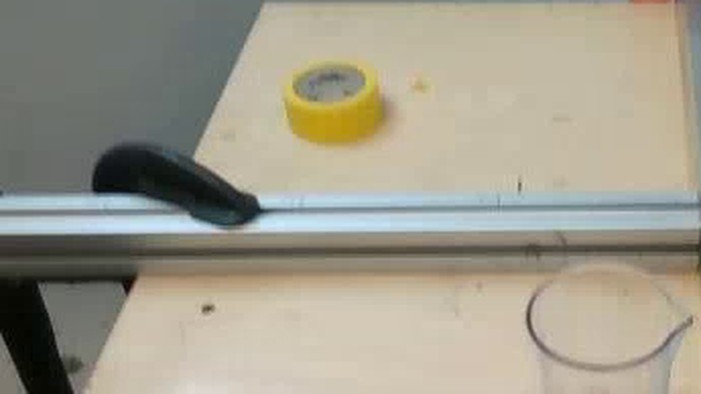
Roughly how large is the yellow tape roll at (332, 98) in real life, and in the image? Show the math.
Real size ≈ 5.4 cm
Edge pixels: (285, 102), (380, 102)
Size in the image = 380 - 285 = 95 px
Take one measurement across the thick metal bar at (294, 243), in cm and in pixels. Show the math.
Real size ≈ 3.9 cm
Edge pixels: (294, 196), (294, 271)
Size in the image = 271 - 196 = 75 px
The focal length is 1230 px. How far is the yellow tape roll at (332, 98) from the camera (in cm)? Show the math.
Depth = focal length × real size / size in the image = 1230 × 5.4 / 95 = 69.9 cm
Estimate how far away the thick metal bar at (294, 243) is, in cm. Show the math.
Depth = focal length × real size / size in the image = 1230 × 3.9 / 75 = 64.0 cm
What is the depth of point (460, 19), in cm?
80.1
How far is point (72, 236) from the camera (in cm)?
62.2
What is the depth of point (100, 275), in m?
0.64
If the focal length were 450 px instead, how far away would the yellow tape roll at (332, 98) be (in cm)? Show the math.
Depth = focal length × real size / size in the image = 450 × 5.4 / 95 = 25.6 cm
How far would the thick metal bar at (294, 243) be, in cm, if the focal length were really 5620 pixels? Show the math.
Depth = focal length × real size / size in the image = 5620 × 3.9 / 75 = 292.2 cm
